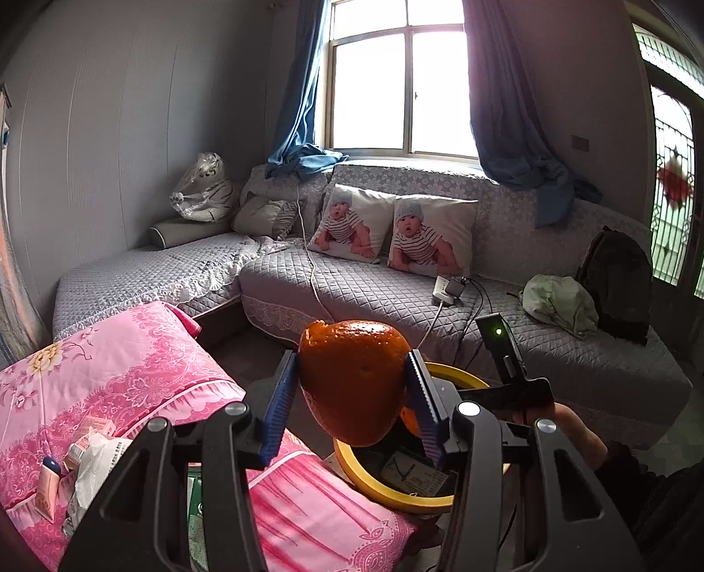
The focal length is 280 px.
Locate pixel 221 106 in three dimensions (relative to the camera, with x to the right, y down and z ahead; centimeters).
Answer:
(-106.4, -146.5, 170.3)

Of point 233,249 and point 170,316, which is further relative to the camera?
point 233,249

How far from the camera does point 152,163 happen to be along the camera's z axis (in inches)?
55.67

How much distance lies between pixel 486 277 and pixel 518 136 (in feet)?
2.683

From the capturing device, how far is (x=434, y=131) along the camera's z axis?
161.9 cm

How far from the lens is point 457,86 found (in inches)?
54.98

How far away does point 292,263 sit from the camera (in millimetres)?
1197

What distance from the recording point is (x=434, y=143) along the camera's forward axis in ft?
5.426

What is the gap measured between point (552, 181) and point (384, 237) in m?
0.912

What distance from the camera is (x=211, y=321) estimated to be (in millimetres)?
1153

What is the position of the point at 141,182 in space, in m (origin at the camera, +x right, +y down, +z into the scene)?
(-1.463, -0.722, 1.395)

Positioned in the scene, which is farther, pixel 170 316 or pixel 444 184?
pixel 444 184

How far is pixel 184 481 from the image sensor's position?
0.050 metres

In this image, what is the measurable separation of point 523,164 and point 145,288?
5.921 feet

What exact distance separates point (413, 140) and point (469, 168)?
50.9 cm

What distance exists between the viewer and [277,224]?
1595 millimetres

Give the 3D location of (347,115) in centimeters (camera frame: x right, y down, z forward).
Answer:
(-4.2, -135.6, 189.5)

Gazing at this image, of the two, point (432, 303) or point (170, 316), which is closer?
point (170, 316)

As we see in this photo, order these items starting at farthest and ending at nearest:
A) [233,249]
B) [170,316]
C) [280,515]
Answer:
[233,249] > [170,316] > [280,515]

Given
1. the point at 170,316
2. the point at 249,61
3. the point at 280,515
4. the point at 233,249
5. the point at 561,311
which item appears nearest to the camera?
the point at 280,515

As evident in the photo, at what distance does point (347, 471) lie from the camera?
27.8 cm

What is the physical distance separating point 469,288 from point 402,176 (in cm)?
73.3

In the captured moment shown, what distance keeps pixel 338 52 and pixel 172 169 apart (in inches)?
64.44
